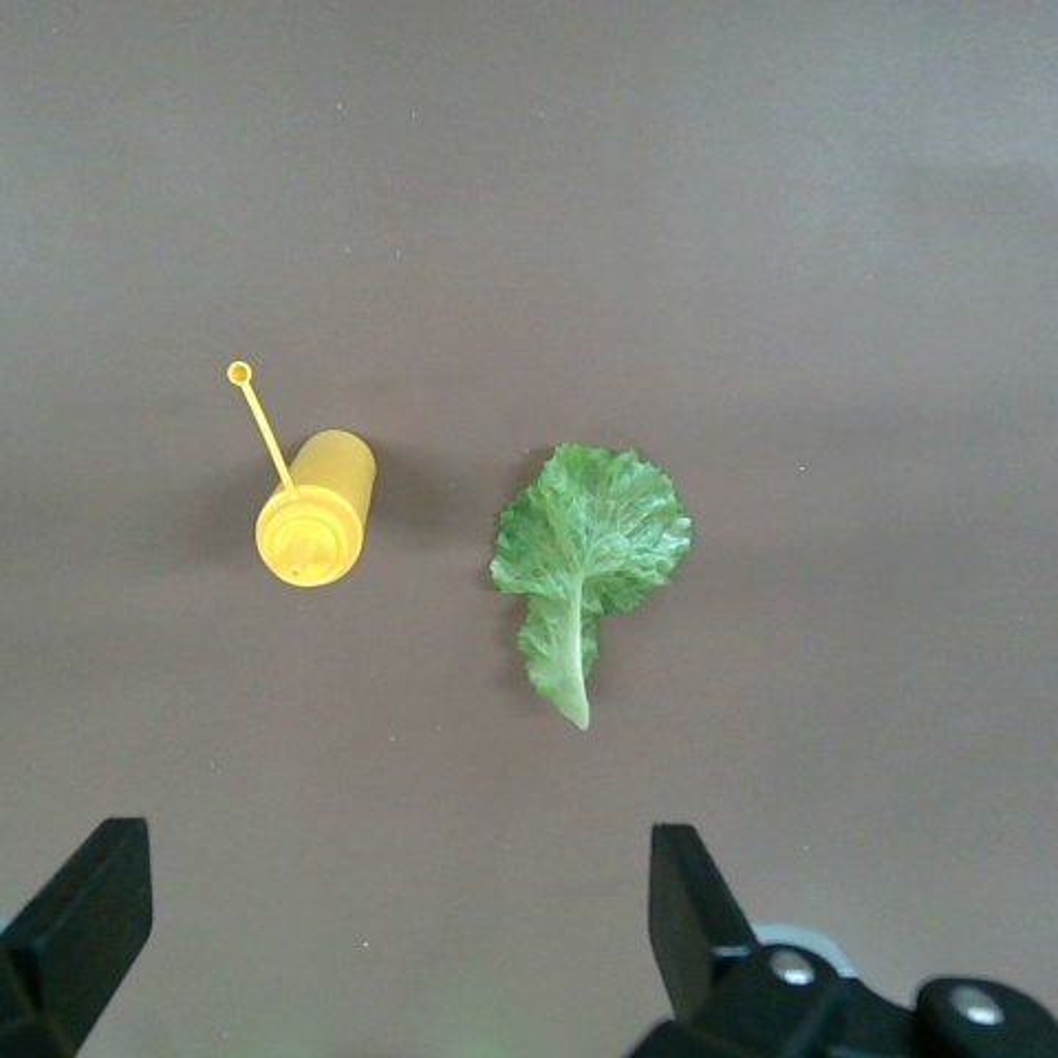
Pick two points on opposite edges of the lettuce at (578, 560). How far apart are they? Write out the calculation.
Physical span ≈ 13.9 cm
Edge pixels: (525, 653), (639, 456)
Apparent span = √((639 − 525)² + (653 − 456)²) = 228 px
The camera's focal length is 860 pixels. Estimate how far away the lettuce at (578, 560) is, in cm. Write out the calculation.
Depth = focal length × physical span ÷ apparent span = 860 × 13.9 ÷ 228 = 52.4 cm
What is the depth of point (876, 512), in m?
0.539
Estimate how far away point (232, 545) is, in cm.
52.4
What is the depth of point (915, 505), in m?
0.539
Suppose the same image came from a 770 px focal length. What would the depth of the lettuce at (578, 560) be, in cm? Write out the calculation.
Depth = focal length × physical span ÷ apparent span = 770 × 13.9 ÷ 228 = 46.9 cm
